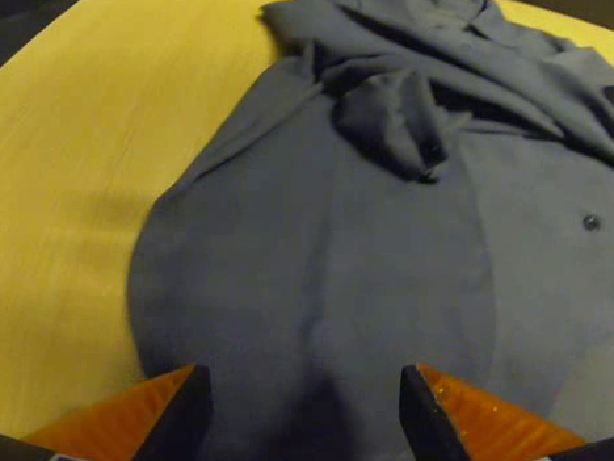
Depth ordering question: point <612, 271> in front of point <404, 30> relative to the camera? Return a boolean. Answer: True
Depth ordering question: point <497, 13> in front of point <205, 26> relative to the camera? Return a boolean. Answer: False
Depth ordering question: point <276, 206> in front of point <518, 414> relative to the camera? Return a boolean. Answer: False
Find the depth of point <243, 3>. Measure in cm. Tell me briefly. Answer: Maybe 44.8 centimetres.
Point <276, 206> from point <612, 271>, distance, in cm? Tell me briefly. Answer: About 22.6 centimetres, straight-line.
